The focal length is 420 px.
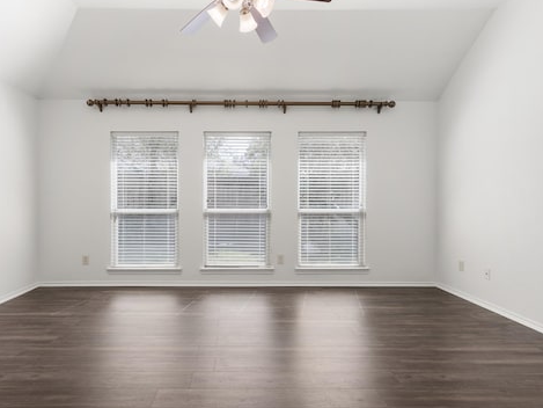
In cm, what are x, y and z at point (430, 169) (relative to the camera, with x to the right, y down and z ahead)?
(209, -45, 572)

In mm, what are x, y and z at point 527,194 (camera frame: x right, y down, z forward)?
(2288, -88, 3951)

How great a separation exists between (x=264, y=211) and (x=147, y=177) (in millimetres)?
1628

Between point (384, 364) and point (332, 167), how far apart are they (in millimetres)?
3231

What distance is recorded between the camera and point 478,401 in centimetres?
236

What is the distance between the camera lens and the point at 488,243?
4576 millimetres

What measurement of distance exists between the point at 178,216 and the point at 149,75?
181 centimetres

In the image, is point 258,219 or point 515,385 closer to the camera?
point 515,385

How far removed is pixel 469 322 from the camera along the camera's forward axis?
3988 millimetres

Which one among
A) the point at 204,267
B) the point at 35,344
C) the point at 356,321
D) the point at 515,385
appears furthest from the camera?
the point at 204,267

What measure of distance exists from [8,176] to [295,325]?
3.58 metres

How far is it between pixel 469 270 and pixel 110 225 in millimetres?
4419

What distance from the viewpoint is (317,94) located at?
550 cm

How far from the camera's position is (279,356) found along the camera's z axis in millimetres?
2951

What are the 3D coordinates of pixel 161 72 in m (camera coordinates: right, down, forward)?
(-1.35, -1.61, 5.02)

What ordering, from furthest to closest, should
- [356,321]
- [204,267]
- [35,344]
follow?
[204,267]
[356,321]
[35,344]

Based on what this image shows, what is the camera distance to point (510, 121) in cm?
422

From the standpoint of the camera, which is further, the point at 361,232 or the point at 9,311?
the point at 361,232

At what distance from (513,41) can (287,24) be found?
86.7 inches

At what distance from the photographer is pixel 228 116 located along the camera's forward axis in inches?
215

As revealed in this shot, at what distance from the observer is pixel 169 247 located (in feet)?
18.0

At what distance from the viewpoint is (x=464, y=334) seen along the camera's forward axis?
3625 mm

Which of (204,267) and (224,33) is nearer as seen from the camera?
(224,33)
